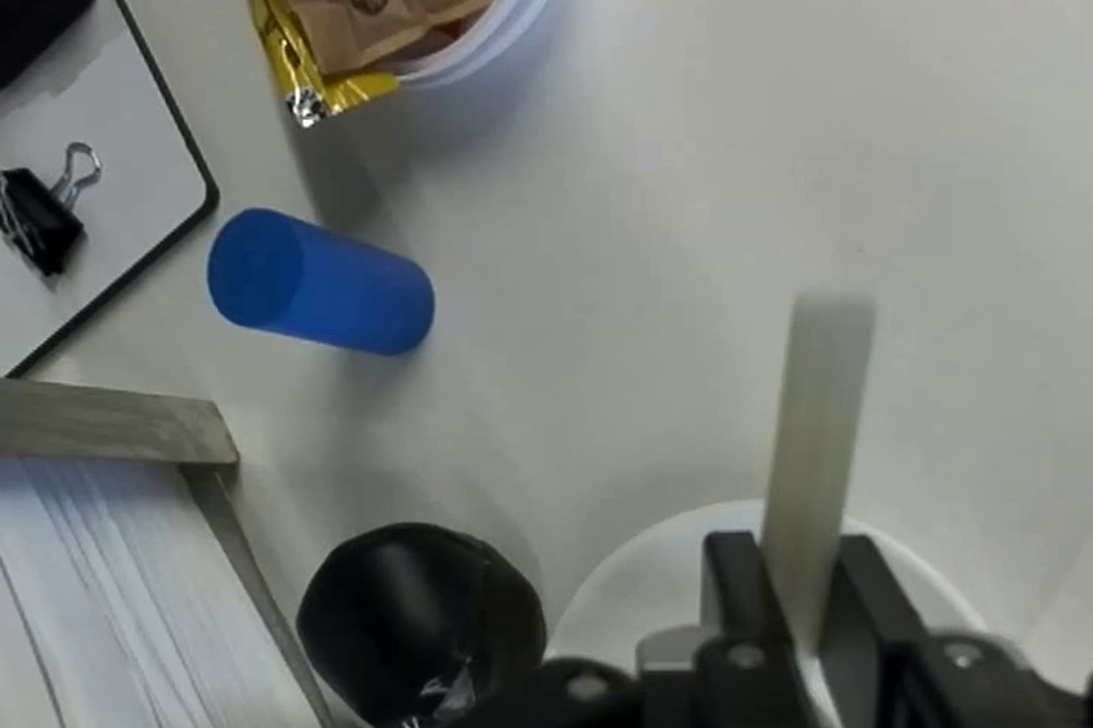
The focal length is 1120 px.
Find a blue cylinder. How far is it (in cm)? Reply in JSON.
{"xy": [324, 282], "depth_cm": 28.2}
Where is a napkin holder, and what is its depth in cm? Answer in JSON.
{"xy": [66, 423], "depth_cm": 30.0}
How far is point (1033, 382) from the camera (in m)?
0.263
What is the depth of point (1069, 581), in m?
0.259
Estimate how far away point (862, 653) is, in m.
0.147
